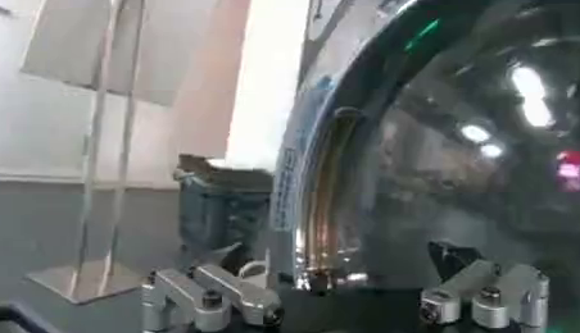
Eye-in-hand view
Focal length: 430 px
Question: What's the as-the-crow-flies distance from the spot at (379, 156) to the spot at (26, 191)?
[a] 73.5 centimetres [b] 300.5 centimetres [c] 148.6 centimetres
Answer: b

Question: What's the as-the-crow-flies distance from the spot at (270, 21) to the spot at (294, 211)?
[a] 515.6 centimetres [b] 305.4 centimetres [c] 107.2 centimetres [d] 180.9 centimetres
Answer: d

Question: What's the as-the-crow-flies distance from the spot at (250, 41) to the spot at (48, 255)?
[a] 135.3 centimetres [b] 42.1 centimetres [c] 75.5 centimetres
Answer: a

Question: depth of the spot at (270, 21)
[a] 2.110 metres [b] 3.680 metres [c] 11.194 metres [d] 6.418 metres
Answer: a

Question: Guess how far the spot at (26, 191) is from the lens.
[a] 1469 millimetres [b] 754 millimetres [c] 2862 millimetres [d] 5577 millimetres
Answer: c

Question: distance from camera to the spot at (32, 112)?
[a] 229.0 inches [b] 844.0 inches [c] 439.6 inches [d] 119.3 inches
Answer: d

